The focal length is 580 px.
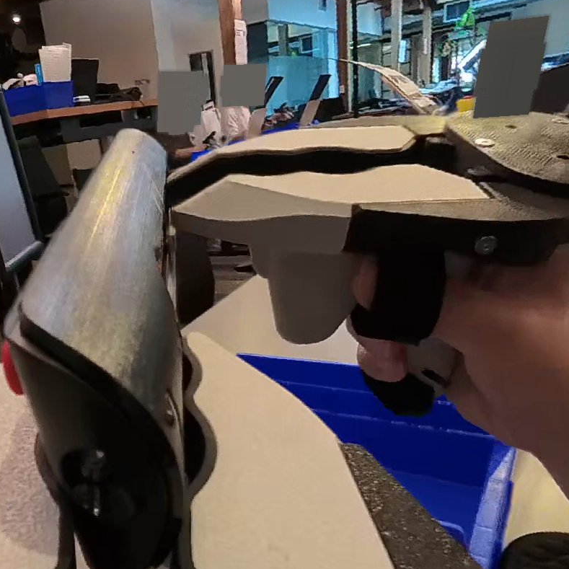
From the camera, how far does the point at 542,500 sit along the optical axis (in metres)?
0.54

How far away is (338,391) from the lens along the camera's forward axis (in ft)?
1.94

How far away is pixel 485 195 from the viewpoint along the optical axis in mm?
200

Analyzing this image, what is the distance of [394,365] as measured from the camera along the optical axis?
0.816ft

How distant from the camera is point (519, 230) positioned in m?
0.19

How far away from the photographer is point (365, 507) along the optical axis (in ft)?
0.28
